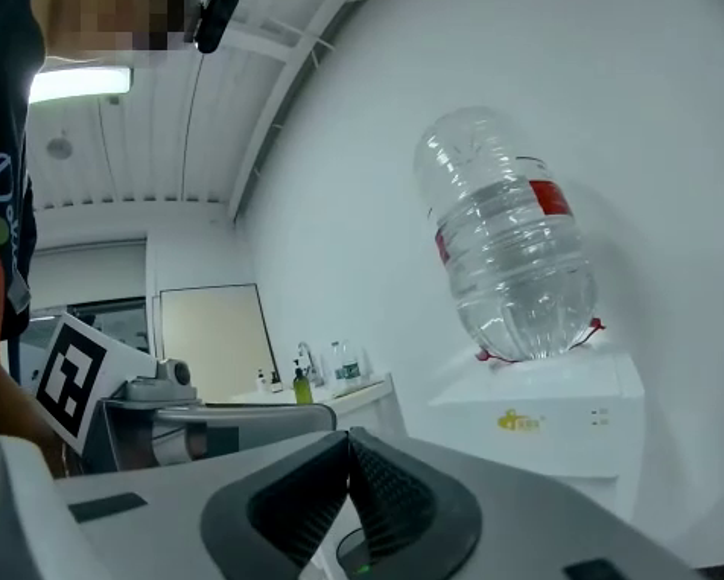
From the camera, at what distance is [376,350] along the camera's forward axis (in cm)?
90.0

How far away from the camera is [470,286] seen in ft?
1.139

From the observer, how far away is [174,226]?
79.02 inches

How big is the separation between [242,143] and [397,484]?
2503 millimetres

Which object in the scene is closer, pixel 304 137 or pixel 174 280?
pixel 304 137

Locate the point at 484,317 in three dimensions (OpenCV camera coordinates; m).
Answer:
(0.189, 0.039, 0.332)

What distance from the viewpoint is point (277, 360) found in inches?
70.14

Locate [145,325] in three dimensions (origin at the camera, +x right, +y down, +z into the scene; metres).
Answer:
(-2.203, 0.303, 1.776)

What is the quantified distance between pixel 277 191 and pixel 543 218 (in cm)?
176.1

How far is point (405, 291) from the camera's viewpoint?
789 mm

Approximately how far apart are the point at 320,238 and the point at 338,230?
162 mm

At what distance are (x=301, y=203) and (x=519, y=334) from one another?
52.89 inches

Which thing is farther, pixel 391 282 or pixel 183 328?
pixel 183 328

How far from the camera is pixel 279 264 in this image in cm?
161.9

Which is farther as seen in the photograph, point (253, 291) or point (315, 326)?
point (253, 291)

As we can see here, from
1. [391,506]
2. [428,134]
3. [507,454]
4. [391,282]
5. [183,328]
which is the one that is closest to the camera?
[391,506]

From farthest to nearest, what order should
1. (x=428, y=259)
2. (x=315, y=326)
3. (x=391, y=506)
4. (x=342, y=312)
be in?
(x=315, y=326) > (x=342, y=312) > (x=428, y=259) > (x=391, y=506)

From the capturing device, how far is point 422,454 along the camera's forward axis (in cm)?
7.2

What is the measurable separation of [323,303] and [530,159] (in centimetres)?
104.9

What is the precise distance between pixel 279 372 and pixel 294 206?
4.305 feet

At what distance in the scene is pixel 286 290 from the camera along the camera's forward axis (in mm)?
1545

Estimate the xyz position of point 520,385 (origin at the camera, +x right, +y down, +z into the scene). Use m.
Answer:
(0.212, 0.121, 0.256)

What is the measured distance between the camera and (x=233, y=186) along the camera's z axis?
225.0 cm
